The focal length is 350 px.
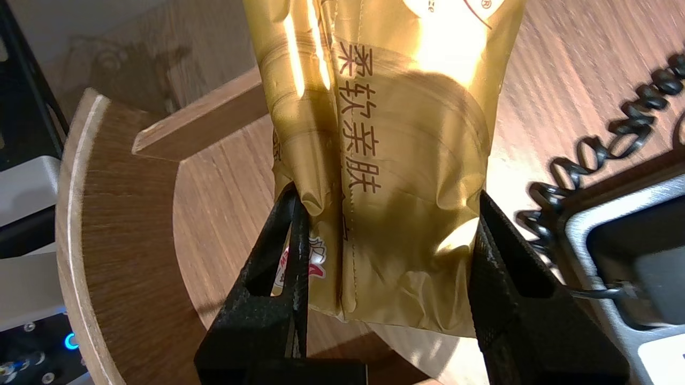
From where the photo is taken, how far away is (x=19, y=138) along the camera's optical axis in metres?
0.34

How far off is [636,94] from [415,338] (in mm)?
182

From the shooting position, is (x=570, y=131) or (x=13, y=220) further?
(x=13, y=220)

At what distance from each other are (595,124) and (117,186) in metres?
0.33

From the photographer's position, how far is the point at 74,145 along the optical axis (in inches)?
9.29

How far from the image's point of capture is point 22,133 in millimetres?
345

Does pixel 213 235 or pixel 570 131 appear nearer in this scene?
pixel 570 131

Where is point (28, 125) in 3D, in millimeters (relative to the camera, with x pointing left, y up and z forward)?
(328, 68, 348)

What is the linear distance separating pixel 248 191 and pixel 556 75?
263mm

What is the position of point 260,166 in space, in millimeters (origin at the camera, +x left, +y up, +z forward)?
(82, 24, 328)

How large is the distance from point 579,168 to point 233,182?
280 mm

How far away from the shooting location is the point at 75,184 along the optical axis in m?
0.24

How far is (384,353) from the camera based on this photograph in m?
0.30

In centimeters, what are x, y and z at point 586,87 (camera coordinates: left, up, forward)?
(-13.2, 5.7, 18.8)

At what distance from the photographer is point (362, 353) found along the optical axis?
0.30 m

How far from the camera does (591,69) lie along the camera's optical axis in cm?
18.8

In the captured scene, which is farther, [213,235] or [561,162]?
[213,235]

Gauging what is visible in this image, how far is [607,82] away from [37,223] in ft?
1.58

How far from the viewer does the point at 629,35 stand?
18.3 centimetres

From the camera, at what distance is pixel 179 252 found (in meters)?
0.34

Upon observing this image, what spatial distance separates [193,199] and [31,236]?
16.7 centimetres
